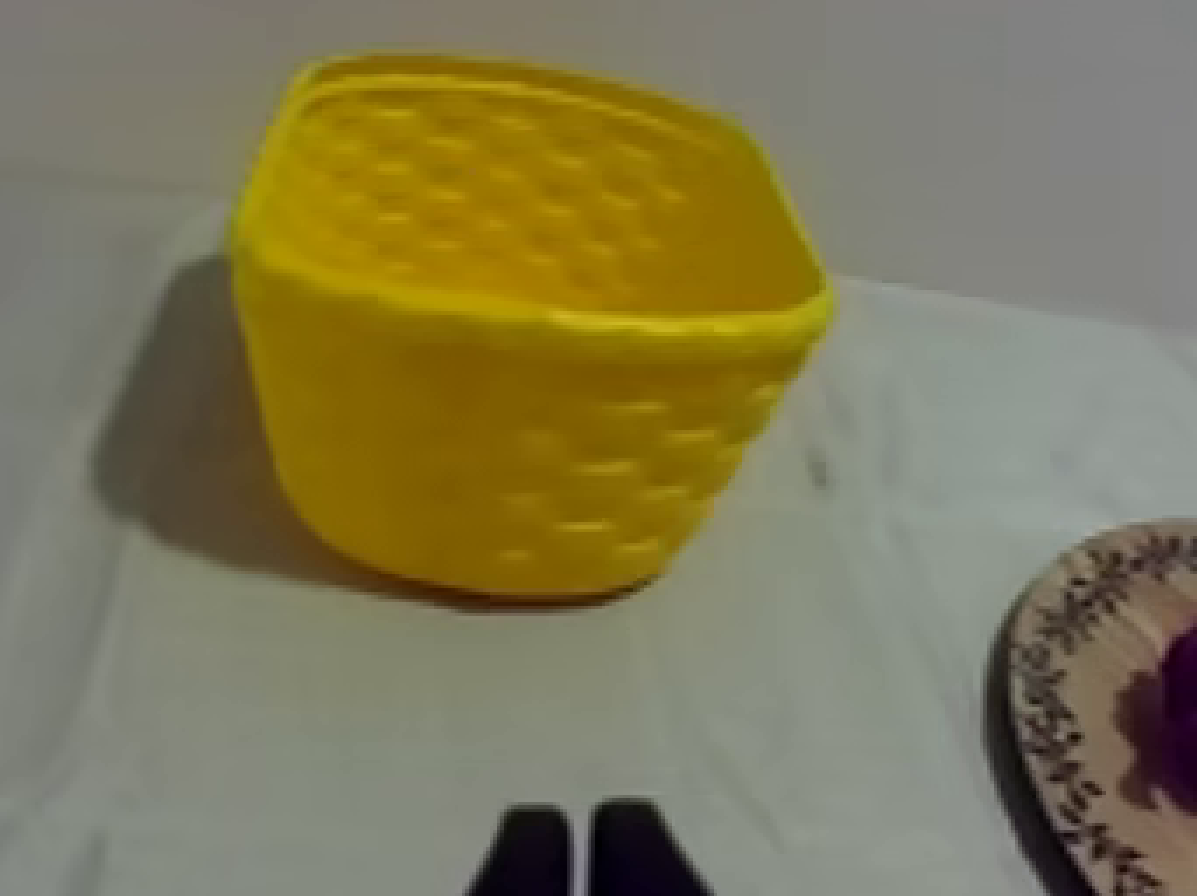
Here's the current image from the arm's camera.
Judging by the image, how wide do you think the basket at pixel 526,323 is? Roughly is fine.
It measures about 17 cm.

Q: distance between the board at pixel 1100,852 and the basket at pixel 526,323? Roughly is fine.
About 24 cm.

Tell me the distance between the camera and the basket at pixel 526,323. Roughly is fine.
Depth: 37 cm.

